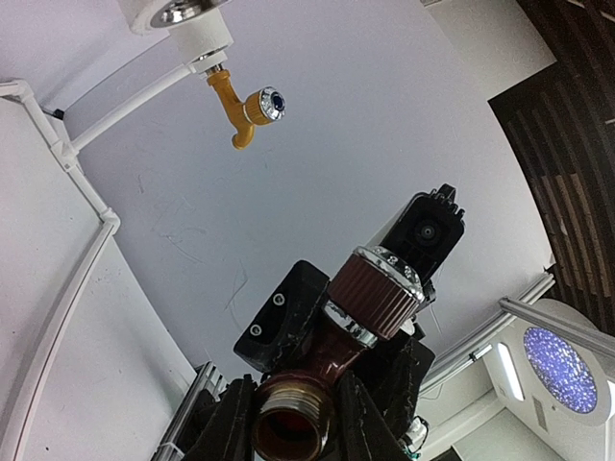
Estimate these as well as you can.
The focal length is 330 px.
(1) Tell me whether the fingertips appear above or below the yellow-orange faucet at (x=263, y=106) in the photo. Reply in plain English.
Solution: In the photo, the fingertips are below the yellow-orange faucet at (x=263, y=106).
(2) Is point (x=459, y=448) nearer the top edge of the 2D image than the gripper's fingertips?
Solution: No.
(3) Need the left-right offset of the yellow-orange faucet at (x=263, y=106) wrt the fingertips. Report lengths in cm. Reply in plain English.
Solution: In the left-right direction, the yellow-orange faucet at (x=263, y=106) is displaced from the claw by 3.7 centimeters left.
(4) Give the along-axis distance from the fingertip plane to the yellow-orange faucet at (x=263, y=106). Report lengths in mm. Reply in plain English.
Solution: The remaining forward travel before the fingers are even with the yellow-orange faucet at (x=263, y=106) is 276 millimeters.
